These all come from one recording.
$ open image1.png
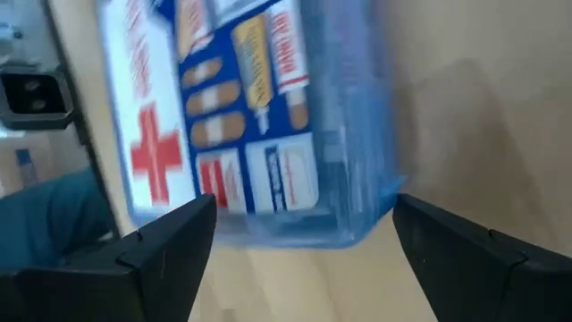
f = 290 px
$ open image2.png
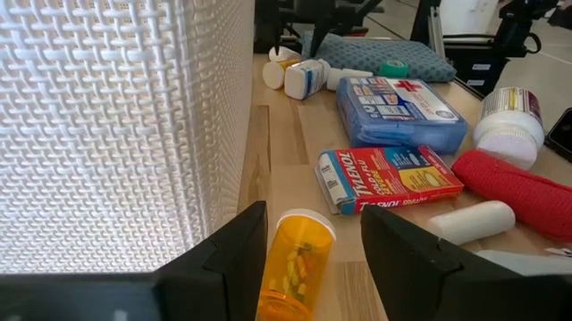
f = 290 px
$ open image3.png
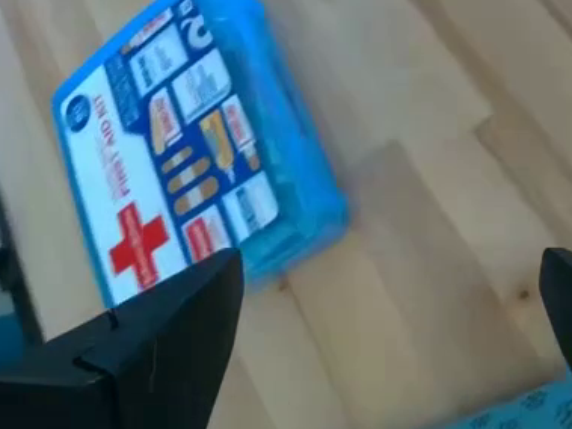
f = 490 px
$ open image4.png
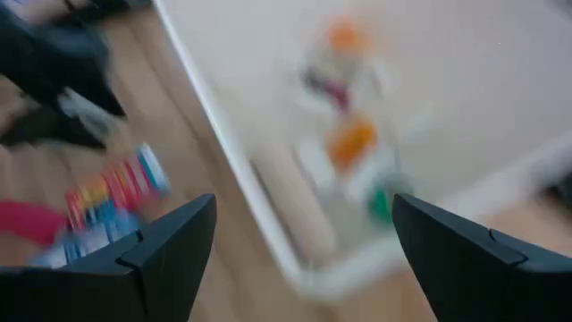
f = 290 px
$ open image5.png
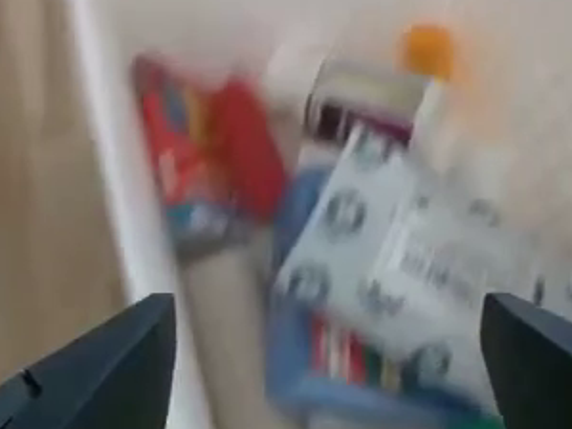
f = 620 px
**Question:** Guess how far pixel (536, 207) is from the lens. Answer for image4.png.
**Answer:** roughly 37.3 centimeters

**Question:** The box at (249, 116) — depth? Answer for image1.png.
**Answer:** roughly 9.8 centimeters

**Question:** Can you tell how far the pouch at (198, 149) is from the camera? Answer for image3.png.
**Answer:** roughly 23.7 centimeters

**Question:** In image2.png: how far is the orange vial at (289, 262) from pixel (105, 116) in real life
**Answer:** roughly 15.3 centimeters

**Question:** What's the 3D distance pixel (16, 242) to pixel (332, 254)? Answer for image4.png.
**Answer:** roughly 45.3 centimeters

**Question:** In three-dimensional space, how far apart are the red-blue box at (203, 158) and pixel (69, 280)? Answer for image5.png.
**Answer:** roughly 13.9 centimeters

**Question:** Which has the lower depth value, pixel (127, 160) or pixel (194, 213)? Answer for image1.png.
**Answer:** pixel (194, 213)

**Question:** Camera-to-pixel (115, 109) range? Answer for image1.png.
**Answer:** roughly 15.0 centimeters

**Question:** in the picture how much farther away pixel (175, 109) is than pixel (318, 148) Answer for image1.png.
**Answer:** roughly 3.3 centimeters

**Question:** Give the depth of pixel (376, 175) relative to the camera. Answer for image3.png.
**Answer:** roughly 22.8 centimeters

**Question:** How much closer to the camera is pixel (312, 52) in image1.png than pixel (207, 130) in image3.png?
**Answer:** 15.0 centimeters

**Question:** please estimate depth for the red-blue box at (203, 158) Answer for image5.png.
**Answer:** roughly 46.8 centimeters

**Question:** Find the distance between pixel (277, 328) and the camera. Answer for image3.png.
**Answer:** roughly 25.4 centimeters

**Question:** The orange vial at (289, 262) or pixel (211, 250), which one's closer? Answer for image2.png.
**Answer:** pixel (211, 250)

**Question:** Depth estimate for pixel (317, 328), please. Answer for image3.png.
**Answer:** roughly 24.1 centimeters

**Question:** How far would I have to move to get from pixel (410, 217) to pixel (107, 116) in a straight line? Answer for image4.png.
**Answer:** roughly 51.0 centimeters

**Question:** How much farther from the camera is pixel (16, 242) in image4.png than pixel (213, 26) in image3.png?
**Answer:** 17.6 centimeters

